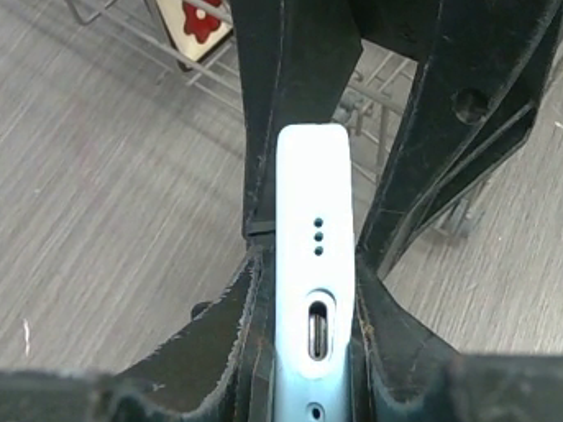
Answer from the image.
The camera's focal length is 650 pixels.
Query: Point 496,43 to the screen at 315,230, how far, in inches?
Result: Roughly 2.3 inches.
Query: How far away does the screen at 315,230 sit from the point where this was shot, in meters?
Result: Roughly 0.099 meters.
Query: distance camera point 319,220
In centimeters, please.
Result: Roughly 10.0 centimeters.
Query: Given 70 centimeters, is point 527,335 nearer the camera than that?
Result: Yep.
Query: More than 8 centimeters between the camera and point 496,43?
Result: Yep.
